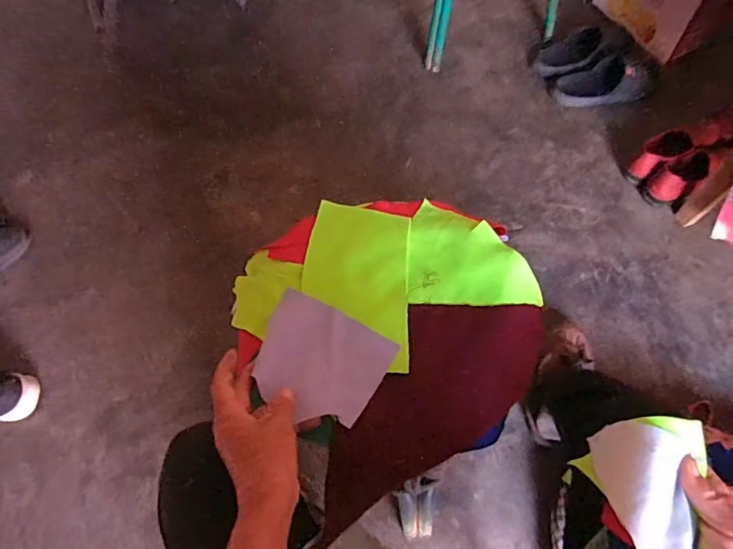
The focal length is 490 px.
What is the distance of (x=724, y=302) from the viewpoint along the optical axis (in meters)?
0.923

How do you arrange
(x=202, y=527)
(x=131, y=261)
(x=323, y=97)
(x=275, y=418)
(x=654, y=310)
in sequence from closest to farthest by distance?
(x=275, y=418), (x=202, y=527), (x=654, y=310), (x=131, y=261), (x=323, y=97)

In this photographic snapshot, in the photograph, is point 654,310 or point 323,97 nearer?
point 654,310

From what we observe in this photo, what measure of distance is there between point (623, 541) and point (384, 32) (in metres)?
1.312

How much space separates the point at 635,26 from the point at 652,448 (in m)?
1.229

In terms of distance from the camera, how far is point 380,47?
1.316m

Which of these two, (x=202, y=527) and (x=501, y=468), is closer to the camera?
(x=202, y=527)

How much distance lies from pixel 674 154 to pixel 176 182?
104.9 centimetres

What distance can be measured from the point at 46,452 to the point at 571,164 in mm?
1173

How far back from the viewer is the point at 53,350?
0.958 m

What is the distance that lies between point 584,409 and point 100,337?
90.2 cm

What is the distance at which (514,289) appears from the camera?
0.508 meters

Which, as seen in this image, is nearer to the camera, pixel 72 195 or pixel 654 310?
pixel 654 310

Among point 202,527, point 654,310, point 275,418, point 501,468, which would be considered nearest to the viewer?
point 275,418

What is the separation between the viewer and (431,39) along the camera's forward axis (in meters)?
1.205

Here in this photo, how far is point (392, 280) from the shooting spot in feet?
1.720

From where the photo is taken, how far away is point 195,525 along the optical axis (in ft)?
1.502

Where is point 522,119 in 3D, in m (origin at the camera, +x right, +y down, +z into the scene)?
(0.369, -0.366, 1.162)

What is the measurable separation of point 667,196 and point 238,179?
91.5 cm

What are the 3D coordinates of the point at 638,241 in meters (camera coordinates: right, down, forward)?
(0.553, -0.068, 1.000)

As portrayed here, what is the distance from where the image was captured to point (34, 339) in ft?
3.183

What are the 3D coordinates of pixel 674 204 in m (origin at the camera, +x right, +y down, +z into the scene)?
(0.631, -0.144, 1.008)

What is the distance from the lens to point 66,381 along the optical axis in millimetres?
923
